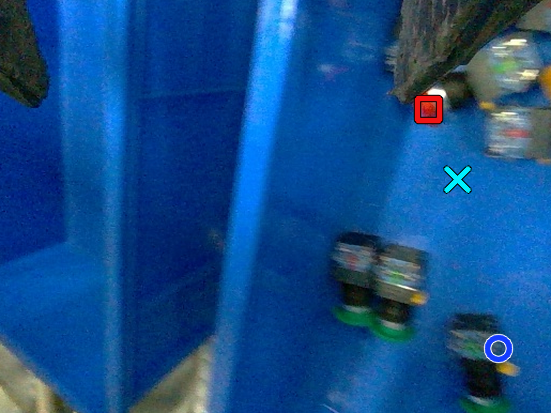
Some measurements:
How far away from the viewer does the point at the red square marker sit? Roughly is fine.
About 30 centimeters.
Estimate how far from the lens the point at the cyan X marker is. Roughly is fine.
About 32 centimeters.
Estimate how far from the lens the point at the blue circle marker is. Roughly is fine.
About 32 centimeters.
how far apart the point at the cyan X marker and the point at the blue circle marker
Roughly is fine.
About 13 centimeters.
